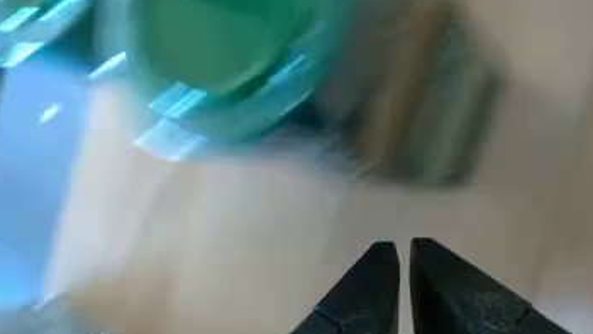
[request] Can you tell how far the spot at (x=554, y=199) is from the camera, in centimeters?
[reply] 19.0 cm
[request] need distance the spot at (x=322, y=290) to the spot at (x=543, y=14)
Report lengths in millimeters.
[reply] 112 mm
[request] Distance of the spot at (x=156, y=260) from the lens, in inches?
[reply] 8.8 in
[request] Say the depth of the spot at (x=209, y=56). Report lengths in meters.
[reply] 0.079 m
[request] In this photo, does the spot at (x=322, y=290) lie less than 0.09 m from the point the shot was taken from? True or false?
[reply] False
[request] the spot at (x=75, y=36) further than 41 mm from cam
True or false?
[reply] True
